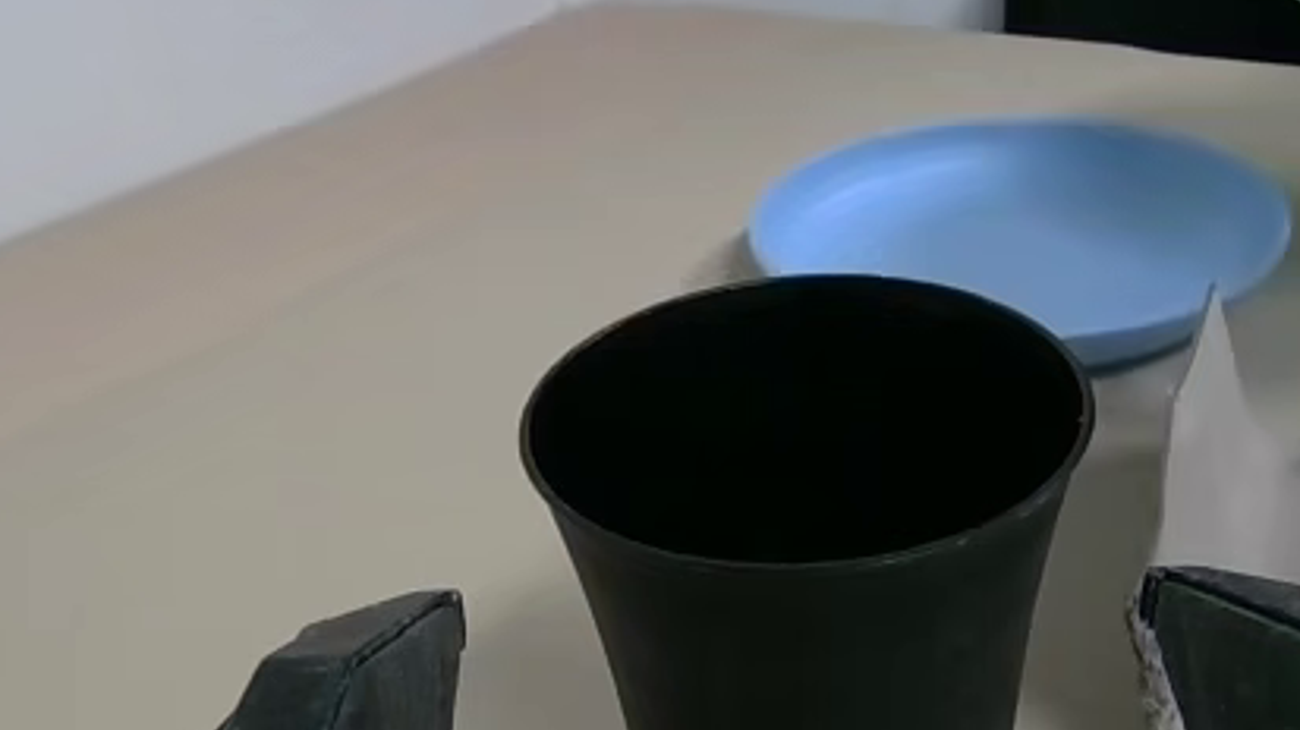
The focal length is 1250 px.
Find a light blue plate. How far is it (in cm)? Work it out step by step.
Position in the image: (1103, 228)
Opposite edges: (820, 160), (1255, 286)
Size in pixels = √((1255 - 820)² + (286 - 160)²) = 453 px
True size ≈ 17.0 cm
Distance from the camera = focal length × true size / size in pixels = 1250 × 17.0 / 453 = 46.9 cm
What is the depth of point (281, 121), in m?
0.733
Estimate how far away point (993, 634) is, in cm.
17.1
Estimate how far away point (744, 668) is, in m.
0.164
